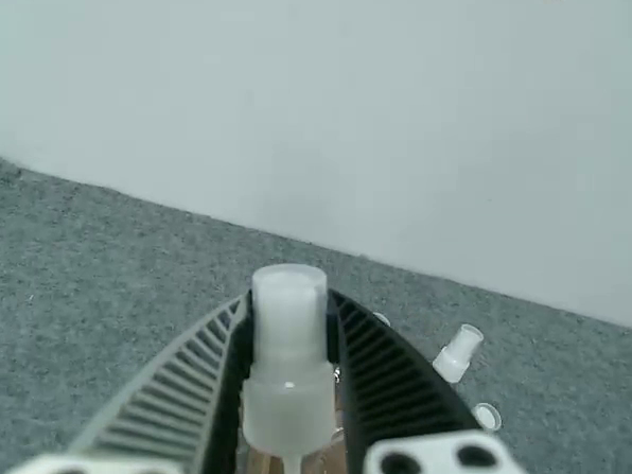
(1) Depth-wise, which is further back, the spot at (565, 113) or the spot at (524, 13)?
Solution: the spot at (565, 113)
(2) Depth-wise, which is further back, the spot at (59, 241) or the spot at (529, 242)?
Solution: the spot at (529, 242)
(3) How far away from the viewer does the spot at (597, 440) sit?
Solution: 54.3 centimeters
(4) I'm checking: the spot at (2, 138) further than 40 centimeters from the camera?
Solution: yes
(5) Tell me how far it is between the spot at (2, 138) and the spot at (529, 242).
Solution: 64.1 centimeters
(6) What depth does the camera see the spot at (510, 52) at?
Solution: 47.4 centimeters
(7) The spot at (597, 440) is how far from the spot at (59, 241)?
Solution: 62.5 centimeters
